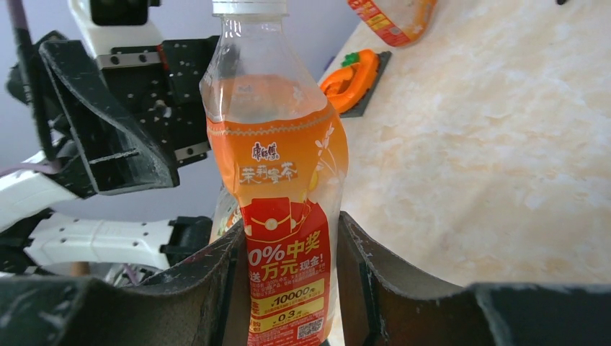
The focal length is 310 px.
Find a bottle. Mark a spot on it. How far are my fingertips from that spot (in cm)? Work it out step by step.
Where the fingertips would meet: pixel (297, 218), depth ≈ 14.9 cm
Bottle: pixel (277, 135), depth ≈ 11.6 cm
Forward = object depth - fingertip depth = 11.6 - 14.9 = -3.3 cm
Right of the fingertips ≈ -0.7 cm
Down from the fingertips ≈ -3.5 cm
Straight-line distance = sqrt(forward^2 + right^2 + down^2) = sqrt((-3.3)^2 + (-0.7)^2 + (-3.5)^2) = 4.9 cm
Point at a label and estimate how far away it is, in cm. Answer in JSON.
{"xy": [281, 156], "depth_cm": 11.7}
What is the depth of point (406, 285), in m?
0.069
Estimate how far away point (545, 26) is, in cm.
32.9
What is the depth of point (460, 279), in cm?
27.6
